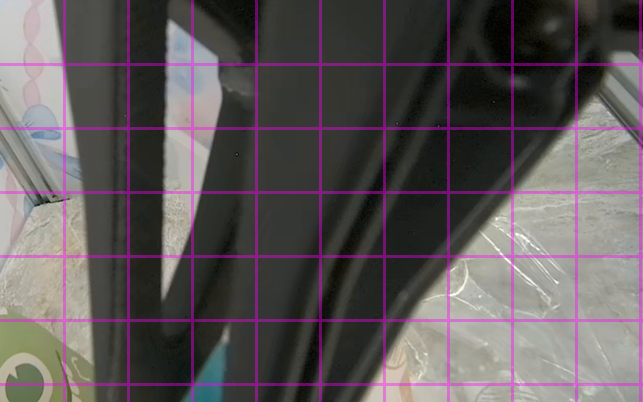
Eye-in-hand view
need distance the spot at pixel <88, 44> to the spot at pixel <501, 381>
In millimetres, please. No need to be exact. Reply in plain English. Looks like 422 mm.
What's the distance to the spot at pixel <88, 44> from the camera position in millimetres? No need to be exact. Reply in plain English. That's 59 mm.
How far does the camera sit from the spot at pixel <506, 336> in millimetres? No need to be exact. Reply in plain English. Close to 456 mm.
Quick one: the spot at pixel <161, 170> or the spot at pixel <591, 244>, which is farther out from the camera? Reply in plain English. The farther one is the spot at pixel <591, 244>.
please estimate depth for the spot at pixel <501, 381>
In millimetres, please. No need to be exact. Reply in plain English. Somewhere near 433 mm.
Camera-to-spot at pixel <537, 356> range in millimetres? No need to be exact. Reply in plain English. Its depth is about 444 mm.
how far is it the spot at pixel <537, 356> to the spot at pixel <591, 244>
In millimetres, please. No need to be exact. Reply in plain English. approx 113 mm
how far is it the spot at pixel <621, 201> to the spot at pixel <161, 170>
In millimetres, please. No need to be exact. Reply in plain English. 532 mm or so.
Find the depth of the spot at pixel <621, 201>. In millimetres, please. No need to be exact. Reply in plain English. 531 mm or so.
